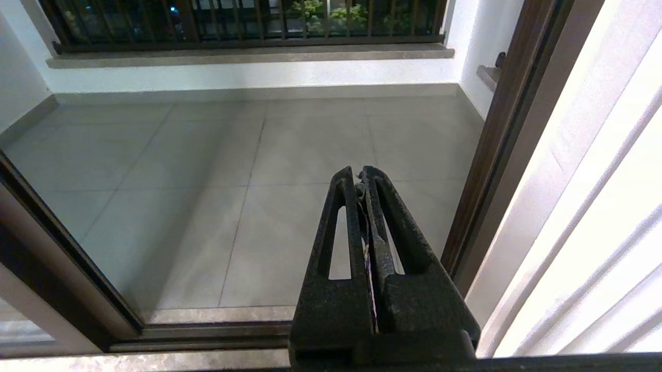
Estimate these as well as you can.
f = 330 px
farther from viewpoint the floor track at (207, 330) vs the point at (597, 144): the floor track at (207, 330)
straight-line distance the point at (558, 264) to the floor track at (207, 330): 35.6 inches
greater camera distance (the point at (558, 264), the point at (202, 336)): the point at (202, 336)
